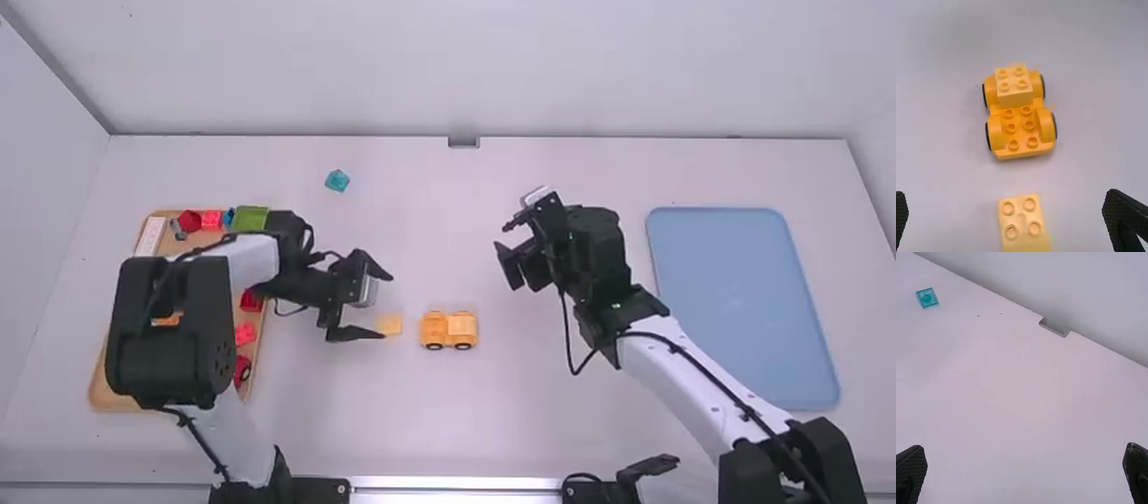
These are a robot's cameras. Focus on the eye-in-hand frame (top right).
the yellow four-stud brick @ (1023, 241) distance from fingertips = 2.4 in.
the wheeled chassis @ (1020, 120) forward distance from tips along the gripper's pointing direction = 3.8 in.
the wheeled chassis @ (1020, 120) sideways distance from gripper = 0.5 in to the right.
